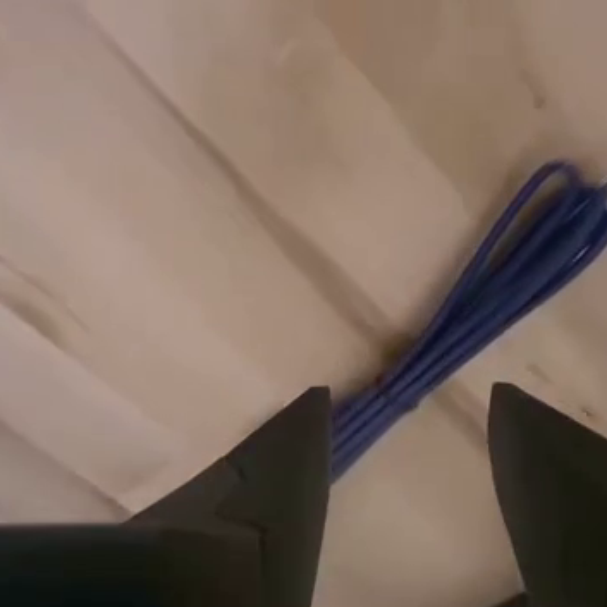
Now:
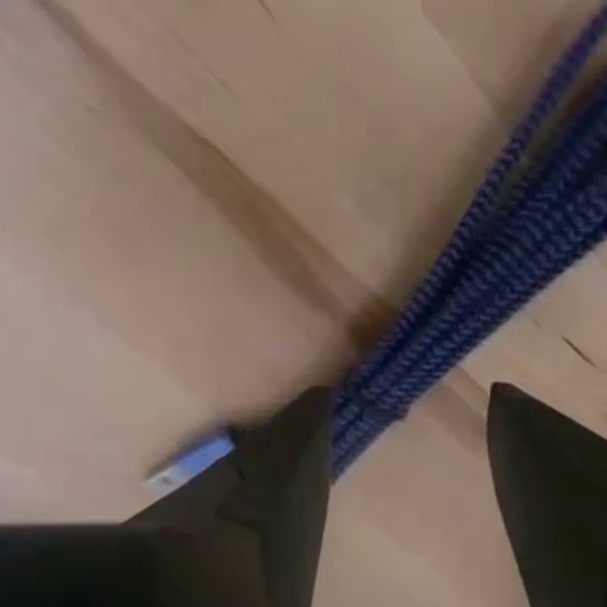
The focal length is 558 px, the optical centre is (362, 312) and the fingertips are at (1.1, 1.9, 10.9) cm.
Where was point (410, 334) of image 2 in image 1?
[420, 353]
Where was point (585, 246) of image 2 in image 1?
[533, 303]
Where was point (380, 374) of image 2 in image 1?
[401, 377]
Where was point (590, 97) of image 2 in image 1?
[534, 218]
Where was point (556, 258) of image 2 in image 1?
[512, 310]
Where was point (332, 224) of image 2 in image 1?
[370, 281]
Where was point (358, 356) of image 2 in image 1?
[384, 366]
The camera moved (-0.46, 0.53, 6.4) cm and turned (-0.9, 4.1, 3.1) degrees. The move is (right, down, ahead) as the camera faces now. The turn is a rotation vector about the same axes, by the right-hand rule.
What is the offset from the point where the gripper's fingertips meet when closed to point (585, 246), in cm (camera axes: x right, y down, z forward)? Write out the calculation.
Same point in image 1: (533, 303)
Lens distortion: small
Corrected for the turn = (533, 303) rotated by (0.9, -4.1, -3.1) degrees = (489, 286)
Disparity in x = 489 - 585 = -96 px
Pixels from centre = 489 - 362 = 127 px
Depth = (focal length * move right - pixels from centre * move ahead) / disparity = (558 * (-0.46) - 127 * 6.4) / (-96) = (-256.68 - 812.8) / (-96) = -1069.48 / (-96) = 11.1 cm
Right of the camera = (x - centre x) * depth / focal length = (585 - 362) * 11.1 / 558 = 4.4 cm
Down from the camera = (y - centre y) * depth / focal length = (246 - 312) * 11.1 / 558 = -1.3 cm
Offset = (right, down, depth) - fingertips = (4.4, -1.3, 11.1) - (1.1, 1.9, 10.9) = (3.3, -3.2, 0.2) cm
Between the fingers? no
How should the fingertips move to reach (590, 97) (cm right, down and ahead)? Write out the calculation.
Same point in image 1: (534, 218)
Lens distortion: small
Corrected for the turn = (534, 218) rotated by (0.9, -4.1, -3.1) degrees = (486, 203)
Disparity in y = 203 - 97 = 106 px
Pixels from centre = 203 - 312 = -109 px
Depth = (focal length * move down - pixels from centre * move ahead) / disparity = (558 * 0.53 - (-109) * 6.4) / 106 = (295.74 - (-697.6)) / 106 = 993.34 / 106 = 9.4 cm
Right of the camera = (x - centre x) * depth / focal length = (590 - 362) * 9.4 / 558 = 3.8 cm
Down from the camera = (y - centre y) * depth / focal length = (97 - 312) * 9.4 / 558 = -3.6 cm
Offset = (right, down, depth) - fingertips = (3.8, -3.6, 9.4) - (1.1, 1.9, 10.9) = (2.7, -5.5, -1.5) cm
Between the fingers? no
